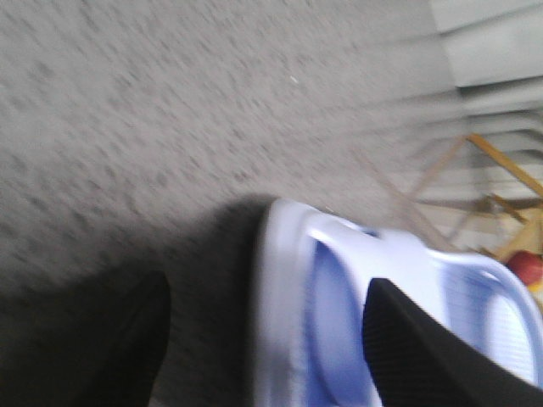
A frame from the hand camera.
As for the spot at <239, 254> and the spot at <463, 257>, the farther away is the spot at <463, 257>.
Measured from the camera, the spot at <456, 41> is 693 mm away.
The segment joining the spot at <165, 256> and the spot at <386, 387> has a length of 77 mm.
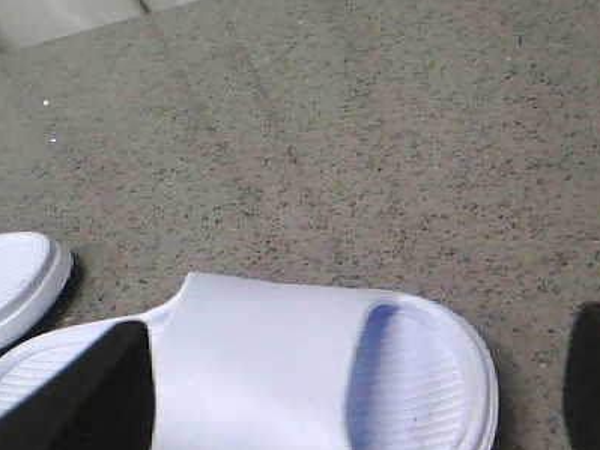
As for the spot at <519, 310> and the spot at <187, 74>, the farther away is the spot at <187, 74>.
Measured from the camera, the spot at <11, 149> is 588 mm away.
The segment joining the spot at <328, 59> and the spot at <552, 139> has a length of 193 mm.
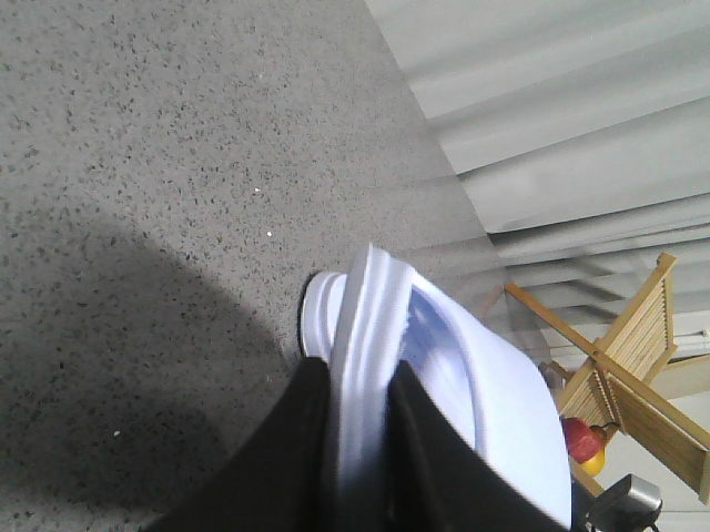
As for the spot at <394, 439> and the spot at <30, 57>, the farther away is the spot at <30, 57>.
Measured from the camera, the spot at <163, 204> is 256 mm away.
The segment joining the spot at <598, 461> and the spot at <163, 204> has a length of 892 mm.
